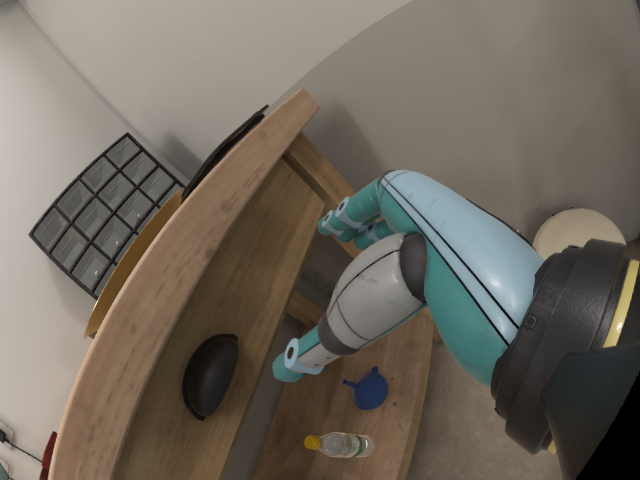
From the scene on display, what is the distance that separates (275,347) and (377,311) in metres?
0.92

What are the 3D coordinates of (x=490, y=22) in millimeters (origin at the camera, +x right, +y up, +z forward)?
(303, 387, 242)

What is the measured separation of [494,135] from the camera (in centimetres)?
41.0

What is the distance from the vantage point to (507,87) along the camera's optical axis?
1.058 feet

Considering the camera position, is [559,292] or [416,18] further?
[416,18]

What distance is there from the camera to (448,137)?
1.504 ft

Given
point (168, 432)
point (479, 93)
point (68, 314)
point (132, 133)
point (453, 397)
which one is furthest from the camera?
point (132, 133)

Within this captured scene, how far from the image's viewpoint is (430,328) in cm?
66.6

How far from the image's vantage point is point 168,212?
20.9 centimetres

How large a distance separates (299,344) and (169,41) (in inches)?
28.94

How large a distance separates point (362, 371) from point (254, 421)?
1.534 feet

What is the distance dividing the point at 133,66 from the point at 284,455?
1316 millimetres

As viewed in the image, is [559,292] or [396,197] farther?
[396,197]

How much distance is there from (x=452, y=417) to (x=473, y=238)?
838 millimetres

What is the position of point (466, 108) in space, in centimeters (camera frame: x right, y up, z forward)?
(29.8, 26.7, 39.4)

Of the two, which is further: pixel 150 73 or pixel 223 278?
pixel 150 73

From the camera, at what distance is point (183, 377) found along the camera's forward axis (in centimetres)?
18.9

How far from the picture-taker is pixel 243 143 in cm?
25.2

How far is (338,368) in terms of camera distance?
2.380 feet

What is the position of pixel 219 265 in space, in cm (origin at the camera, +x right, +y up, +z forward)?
(-11.0, -2.8, 25.7)

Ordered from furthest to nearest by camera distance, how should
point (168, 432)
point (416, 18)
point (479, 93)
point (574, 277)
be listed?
point (479, 93), point (416, 18), point (168, 432), point (574, 277)

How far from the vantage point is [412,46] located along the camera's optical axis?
0.34 meters

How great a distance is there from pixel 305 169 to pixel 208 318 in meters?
0.27
